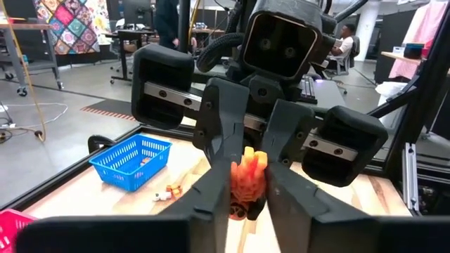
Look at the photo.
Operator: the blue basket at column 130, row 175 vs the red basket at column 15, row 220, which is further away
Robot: the blue basket
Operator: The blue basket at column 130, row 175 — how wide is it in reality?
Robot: 15.9 cm
